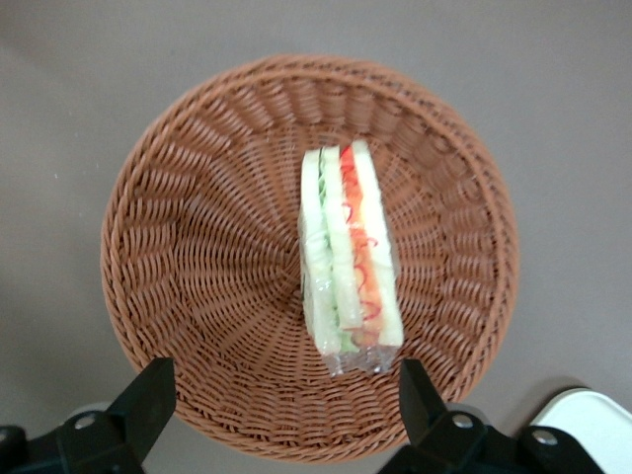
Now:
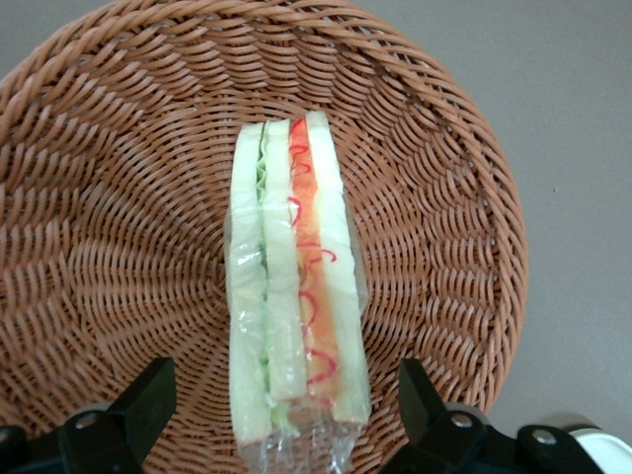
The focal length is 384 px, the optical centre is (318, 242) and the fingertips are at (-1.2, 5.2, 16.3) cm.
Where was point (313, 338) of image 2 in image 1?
[365, 294]
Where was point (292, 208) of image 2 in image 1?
[346, 210]
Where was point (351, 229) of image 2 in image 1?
[387, 224]
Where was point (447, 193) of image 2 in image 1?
[457, 198]
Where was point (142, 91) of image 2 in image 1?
[232, 129]
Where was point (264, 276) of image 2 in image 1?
[330, 255]
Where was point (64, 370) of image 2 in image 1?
[173, 333]
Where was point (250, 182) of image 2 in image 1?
[315, 192]
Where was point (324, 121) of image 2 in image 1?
[365, 148]
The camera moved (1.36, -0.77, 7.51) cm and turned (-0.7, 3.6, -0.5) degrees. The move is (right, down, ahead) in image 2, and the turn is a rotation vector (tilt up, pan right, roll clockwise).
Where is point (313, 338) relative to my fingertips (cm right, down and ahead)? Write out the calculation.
In image 1: (365, 294)
Lens distortion: small
Without the rotation = (365, 294) rotated by (0.7, -3.6, 0.5) degrees = (340, 289)
Shift in y = 289 - 338 = -49 px
Pixels from centre = 289 - 242 = 47 px
Depth = (focal length · move down - pixels from centre · move ahead) / shift = (384 · (-0.77) - 47 · 7.51) / (-49) = (-295.68 - 352.97) / (-49) = -648.65 / (-49) = 13.2 cm
Right of the camera = (x - centre x) · depth / focal length = (313 - 318) · 13.2 / 384 = -0.2 cm
Down from the camera = (y - centre y) · depth / focal length = (338 - 242) · 13.2 / 384 = 3.3 cm
From the fingertips = (right, down, depth) - fingertips = (-0.2, 3.3, 13.2) - (-1.2, 5.2, 16.3) = (1.0, -1.9, -3.1) cm
Between the fingers? no
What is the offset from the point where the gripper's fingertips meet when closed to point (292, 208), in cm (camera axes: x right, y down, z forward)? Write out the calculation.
In image 1: (346, 210)
Lens distortion: small
Without the rotation = (346, 210) rotated by (0.7, -3.6, 0.5) degrees = (322, 205)
Shift in x = 322 - 292 = 30 px
Pixels from centre = 322 - 318 = 4 px
Depth = (focal length · move right - pixels from centre · move ahead) / shift = (384 · 1.36 - 4 · 7.51) / 30 = (522.24 - 30.04) / 30 = 492.2 / 30 = 16.4 cm
Right of the camera = (x - centre x) · depth / focal length = (292 - 318) · 16.4 / 384 = -1.1 cm
Down from the camera = (y - centre y) · depth / focal length = (208 - 242) · 16.4 / 384 = -1.5 cm
From the fingertips = (right, down, depth) - fingertips = (-1.1, -1.5, 16.4) - (-1.2, 5.2, 16.3) = (0.1, -6.7, 0.1) cm
Between the fingers? no
